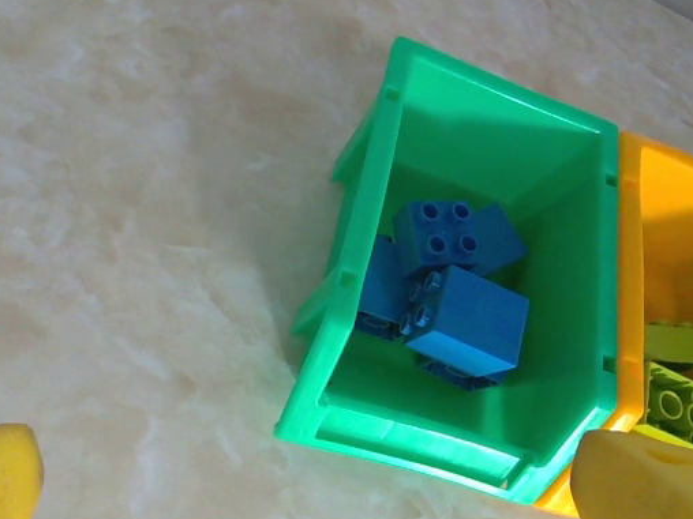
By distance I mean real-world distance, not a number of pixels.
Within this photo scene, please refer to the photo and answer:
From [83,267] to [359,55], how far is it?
21.2 cm

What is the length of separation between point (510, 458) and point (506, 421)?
3.2 cm

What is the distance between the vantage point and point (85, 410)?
0.735ft

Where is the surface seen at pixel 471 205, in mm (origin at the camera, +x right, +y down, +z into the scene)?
(73, -32, 325)

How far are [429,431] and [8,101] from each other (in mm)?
259

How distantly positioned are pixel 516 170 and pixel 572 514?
172mm

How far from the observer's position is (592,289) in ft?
0.776

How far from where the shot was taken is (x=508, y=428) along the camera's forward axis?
26.1 cm

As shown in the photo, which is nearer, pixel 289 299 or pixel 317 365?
pixel 317 365

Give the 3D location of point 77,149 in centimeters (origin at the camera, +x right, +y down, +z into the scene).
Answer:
(-13.7, -5.6, 26.2)

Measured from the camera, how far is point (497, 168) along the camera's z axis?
30.4cm

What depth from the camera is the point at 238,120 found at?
0.298 m

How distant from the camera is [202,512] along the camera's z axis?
0.740ft

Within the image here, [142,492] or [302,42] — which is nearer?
[142,492]

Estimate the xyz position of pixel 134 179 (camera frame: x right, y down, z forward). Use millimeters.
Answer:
(-109, -41, 267)

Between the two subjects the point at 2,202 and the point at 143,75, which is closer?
the point at 2,202

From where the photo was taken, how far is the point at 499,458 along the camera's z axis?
23.2 cm

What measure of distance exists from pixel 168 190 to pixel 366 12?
0.186 m

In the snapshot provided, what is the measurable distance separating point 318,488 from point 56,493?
0.112 meters

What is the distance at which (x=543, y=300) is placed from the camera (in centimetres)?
26.8

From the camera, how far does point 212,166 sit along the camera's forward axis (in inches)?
11.15

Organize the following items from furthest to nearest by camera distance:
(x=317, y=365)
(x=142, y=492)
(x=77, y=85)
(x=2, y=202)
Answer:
1. (x=77, y=85)
2. (x=2, y=202)
3. (x=142, y=492)
4. (x=317, y=365)

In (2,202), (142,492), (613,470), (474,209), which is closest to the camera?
(613,470)
